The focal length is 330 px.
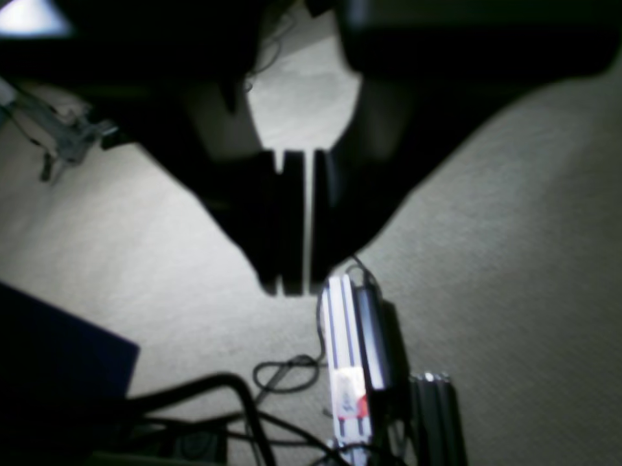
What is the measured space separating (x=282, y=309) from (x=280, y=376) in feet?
0.479

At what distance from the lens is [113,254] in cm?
117.5

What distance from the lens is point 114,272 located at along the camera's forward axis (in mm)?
1113

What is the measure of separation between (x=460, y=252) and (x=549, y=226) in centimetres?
15.9

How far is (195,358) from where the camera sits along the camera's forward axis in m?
0.812

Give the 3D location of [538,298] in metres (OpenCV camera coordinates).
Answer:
(0.393, 0.114, 0.616)

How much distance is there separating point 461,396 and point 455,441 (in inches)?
2.70

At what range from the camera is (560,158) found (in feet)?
2.472

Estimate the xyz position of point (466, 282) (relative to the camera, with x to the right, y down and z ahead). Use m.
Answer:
(0.302, 0.097, 0.671)

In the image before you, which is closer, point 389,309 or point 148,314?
point 389,309

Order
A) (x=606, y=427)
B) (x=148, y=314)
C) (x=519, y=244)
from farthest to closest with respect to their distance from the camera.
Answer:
(x=148, y=314), (x=519, y=244), (x=606, y=427)

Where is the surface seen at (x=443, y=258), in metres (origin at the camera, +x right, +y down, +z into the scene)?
(0.277, 0.054, 0.713)

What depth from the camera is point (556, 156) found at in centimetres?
75.9

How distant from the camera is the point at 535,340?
58.4 centimetres

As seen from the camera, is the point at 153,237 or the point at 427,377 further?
the point at 153,237

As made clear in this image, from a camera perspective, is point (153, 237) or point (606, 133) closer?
point (606, 133)

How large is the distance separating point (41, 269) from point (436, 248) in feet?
4.660

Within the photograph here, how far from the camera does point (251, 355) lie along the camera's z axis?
758mm

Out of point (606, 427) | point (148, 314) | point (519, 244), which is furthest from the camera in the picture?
point (148, 314)

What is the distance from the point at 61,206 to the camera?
59.61 inches

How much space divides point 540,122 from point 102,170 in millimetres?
1694

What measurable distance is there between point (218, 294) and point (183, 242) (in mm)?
285

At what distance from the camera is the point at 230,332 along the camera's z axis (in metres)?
0.813
